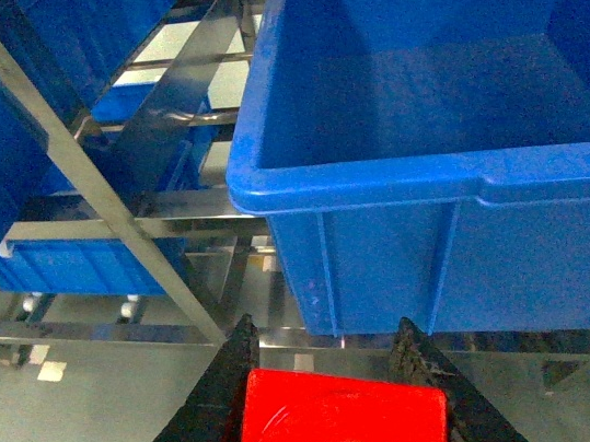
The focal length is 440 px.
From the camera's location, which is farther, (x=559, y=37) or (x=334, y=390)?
(x=559, y=37)

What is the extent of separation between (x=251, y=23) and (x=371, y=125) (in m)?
0.62

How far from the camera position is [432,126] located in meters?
0.51

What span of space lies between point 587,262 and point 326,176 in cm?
15.1

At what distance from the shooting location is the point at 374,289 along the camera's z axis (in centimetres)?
28.2

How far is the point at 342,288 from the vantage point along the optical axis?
28.3 centimetres

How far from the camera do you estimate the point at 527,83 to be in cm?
54.2

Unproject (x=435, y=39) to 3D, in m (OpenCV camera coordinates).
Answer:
(0.196, -0.255, 0.622)

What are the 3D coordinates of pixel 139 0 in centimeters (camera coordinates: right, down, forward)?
(-30.2, -42.9, 84.2)

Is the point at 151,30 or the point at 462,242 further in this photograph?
the point at 151,30

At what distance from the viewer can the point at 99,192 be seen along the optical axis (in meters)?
0.43

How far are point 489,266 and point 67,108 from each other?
350 mm

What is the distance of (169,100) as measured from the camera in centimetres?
60.5

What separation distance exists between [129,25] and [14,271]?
55.3cm

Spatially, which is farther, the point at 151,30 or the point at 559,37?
the point at 151,30

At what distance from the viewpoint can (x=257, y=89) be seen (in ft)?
0.90

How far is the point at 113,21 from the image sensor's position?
0.74 m

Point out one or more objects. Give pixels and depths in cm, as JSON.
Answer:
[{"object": "red block", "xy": [342, 429], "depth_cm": 6.4}, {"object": "slanting steel bar", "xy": [90, 177], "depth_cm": 41.3}]
